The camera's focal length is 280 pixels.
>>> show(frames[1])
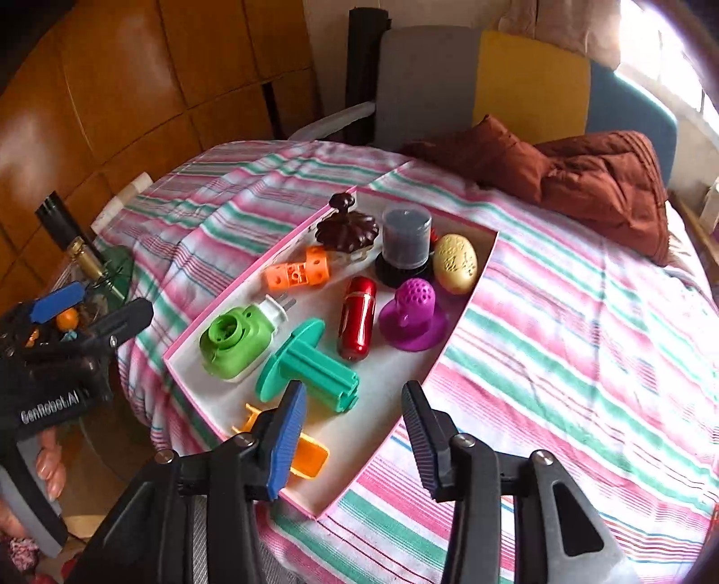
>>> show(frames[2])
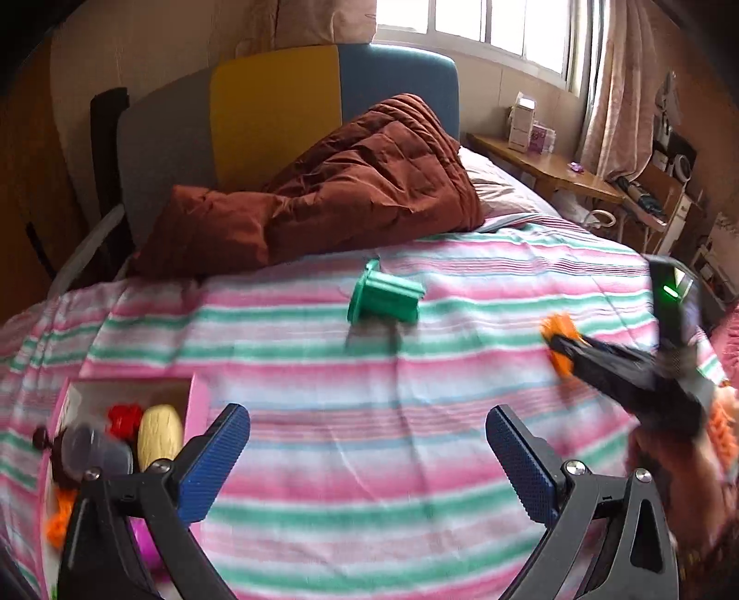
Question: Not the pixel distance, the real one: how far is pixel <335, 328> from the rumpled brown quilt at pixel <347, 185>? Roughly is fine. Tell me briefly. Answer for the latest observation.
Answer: They're about 18 cm apart.

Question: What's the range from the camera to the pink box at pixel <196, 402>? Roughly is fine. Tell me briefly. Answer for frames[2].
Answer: Roughly 17 cm.

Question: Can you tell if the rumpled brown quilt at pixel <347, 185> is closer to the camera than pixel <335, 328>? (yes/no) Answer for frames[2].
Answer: no

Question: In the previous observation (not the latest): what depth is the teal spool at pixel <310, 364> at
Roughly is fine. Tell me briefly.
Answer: Approximately 18 cm.

